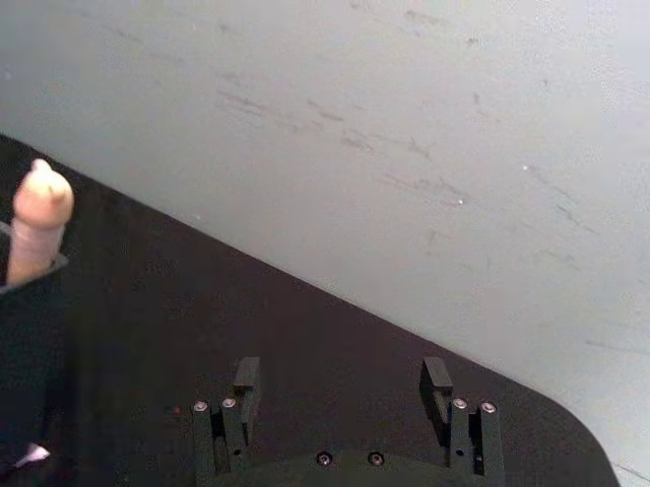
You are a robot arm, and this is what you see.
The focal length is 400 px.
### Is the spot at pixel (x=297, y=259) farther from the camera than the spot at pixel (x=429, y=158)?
yes

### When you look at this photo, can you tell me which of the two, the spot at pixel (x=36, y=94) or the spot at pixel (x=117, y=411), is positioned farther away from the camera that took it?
the spot at pixel (x=36, y=94)

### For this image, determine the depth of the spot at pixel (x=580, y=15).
30.9 cm

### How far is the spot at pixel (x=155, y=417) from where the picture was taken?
29.2 cm

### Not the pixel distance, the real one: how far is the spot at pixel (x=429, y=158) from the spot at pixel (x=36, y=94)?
47.3 cm

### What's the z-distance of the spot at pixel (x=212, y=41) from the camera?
40.0 cm

